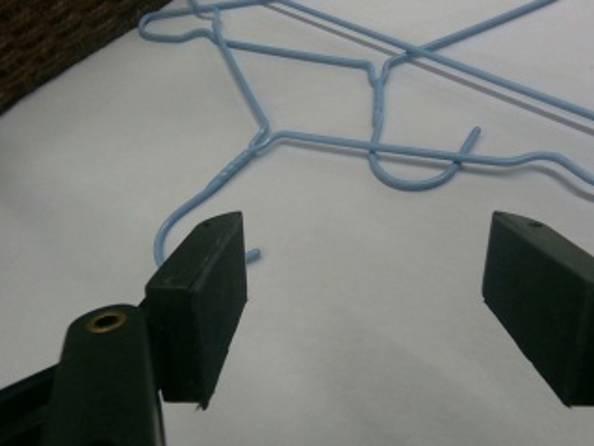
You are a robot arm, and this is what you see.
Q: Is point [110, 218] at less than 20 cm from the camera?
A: No
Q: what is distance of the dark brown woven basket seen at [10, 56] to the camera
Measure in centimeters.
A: 30.7 cm
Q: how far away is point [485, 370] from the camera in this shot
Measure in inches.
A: 6.0 in
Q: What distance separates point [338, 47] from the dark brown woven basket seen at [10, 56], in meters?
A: 0.238 m
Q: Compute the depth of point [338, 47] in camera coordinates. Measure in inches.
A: 11.0 in
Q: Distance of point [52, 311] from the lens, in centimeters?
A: 21.7 cm
